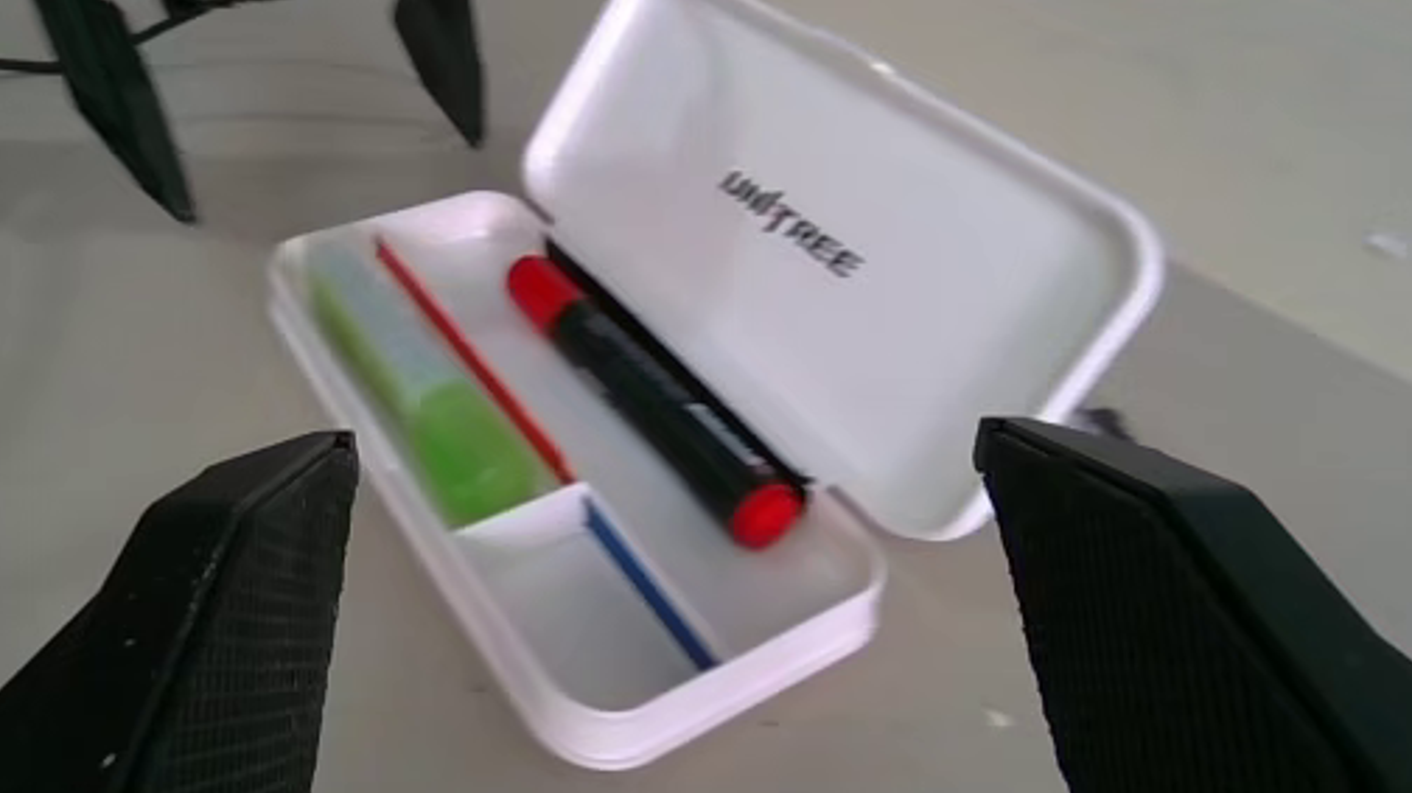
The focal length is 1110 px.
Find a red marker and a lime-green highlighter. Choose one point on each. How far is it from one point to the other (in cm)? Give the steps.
Red marker: at (741, 488), depth: about 27.6 cm
Lime-green highlighter: at (477, 469), depth: about 29.4 cm
Gap across the image: about 6.7 cm
Depth gap = 29.4 - 27.6 = 1.8 cm
Straight-line distance = sqrt(gap across the image^2 + depth gap^2) = sqrt(6.7^2 + 1.8^2) = 6.9 cm
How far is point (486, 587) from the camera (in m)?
0.269
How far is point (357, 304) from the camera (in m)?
0.335
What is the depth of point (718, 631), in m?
0.256
